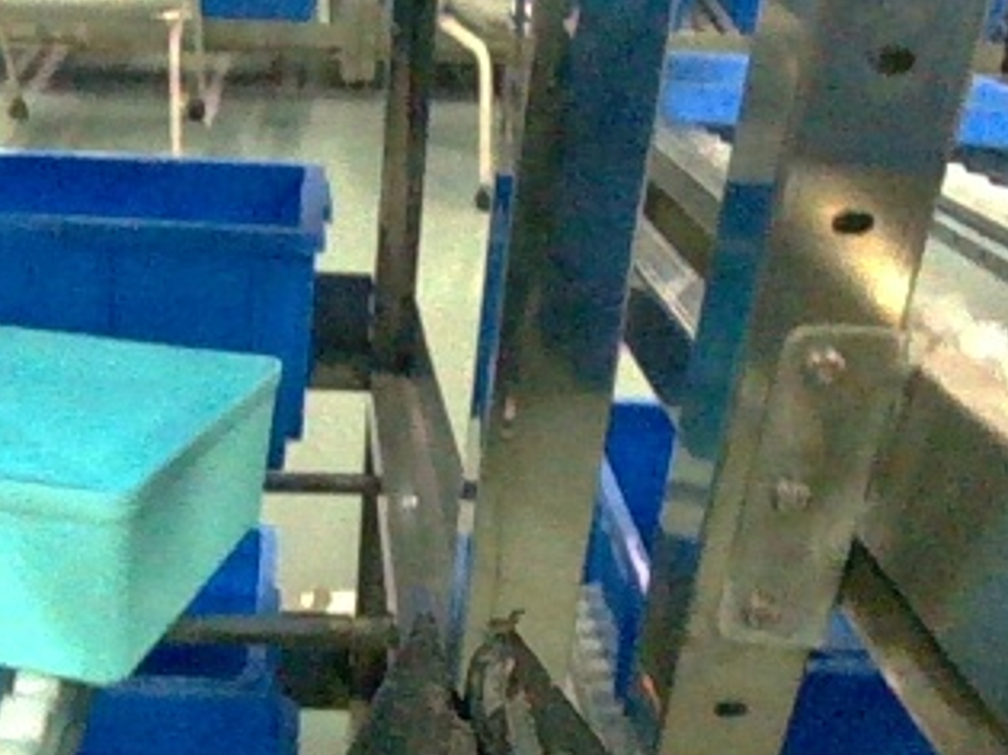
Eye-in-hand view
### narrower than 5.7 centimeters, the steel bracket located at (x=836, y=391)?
Yes

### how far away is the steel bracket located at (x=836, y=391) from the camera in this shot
40.5 centimeters

